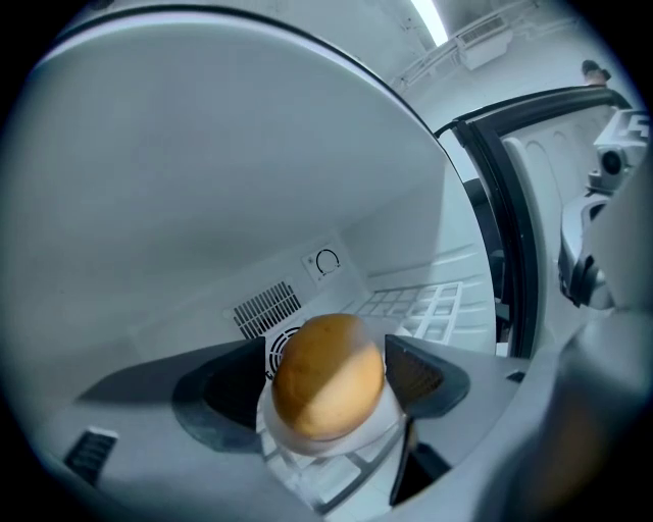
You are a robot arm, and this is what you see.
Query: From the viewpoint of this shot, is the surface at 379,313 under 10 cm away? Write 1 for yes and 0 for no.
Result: 0
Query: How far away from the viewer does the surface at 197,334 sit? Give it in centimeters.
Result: 13.8 cm.
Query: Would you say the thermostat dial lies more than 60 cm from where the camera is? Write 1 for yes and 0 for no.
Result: 0
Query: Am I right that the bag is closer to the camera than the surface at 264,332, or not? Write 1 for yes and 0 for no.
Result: The camera can't see the bag from here.
